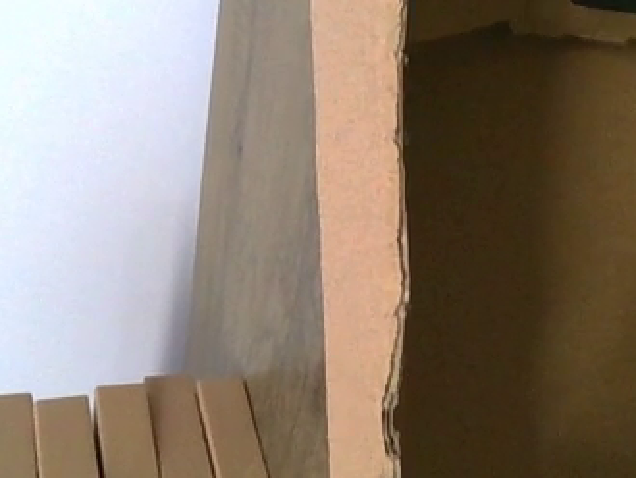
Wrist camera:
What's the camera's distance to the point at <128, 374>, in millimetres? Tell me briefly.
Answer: The point at <128, 374> sits 756 millimetres from the camera.
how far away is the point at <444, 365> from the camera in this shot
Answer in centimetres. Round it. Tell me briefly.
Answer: Looking through the camera, the point at <444, 365> is about 14 centimetres away.
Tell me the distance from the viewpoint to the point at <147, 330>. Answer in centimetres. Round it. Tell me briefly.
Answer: Relative to the camera, the point at <147, 330> sits at a depth of 73 centimetres.
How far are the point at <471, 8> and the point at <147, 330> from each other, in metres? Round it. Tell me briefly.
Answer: Measured point to point, the point at <471, 8> and the point at <147, 330> are 0.64 metres apart.
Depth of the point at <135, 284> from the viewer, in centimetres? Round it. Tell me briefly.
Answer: The estimated depth of the point at <135, 284> from the camera is 70 centimetres.
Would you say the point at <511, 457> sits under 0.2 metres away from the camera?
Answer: Yes.
